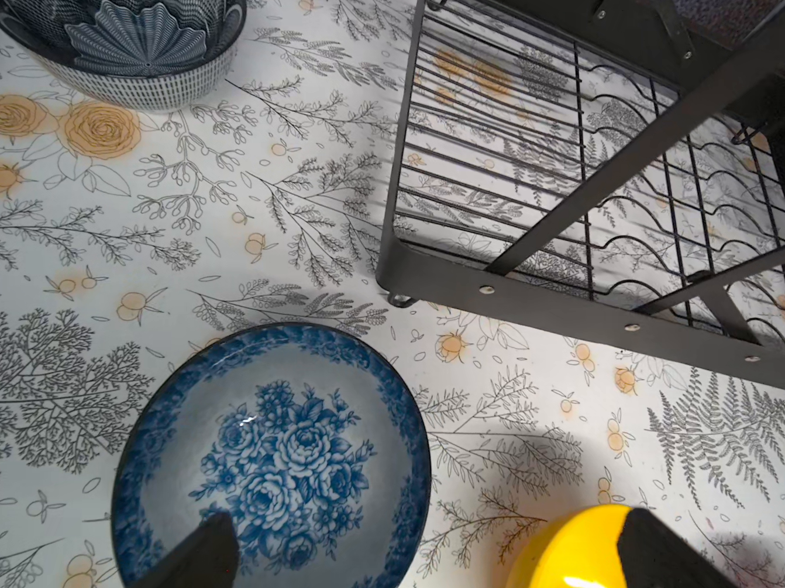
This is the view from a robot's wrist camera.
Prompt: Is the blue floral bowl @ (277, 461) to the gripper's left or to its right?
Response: Should be left.

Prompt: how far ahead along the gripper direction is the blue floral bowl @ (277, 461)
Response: 8.1 cm along the approach axis.

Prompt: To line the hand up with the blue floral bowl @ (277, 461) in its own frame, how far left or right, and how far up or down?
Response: You'd move 7.4 cm to the left and 6.7 cm down.

